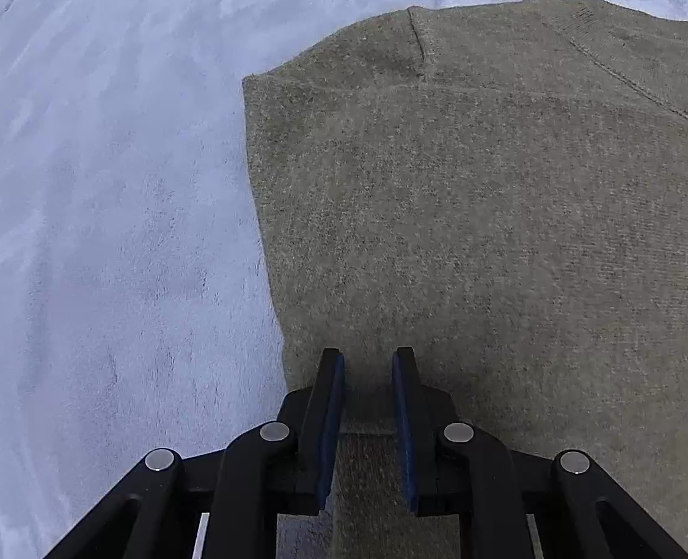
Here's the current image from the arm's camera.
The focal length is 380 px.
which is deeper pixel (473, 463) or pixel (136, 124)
pixel (136, 124)
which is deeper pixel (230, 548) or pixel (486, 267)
pixel (486, 267)
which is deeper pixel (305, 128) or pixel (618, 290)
pixel (305, 128)
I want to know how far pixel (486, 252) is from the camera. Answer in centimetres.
12.6cm
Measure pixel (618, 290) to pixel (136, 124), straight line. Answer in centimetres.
23.4cm
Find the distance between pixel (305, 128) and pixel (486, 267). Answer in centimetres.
9.1cm
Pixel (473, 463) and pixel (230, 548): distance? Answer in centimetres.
4.9cm
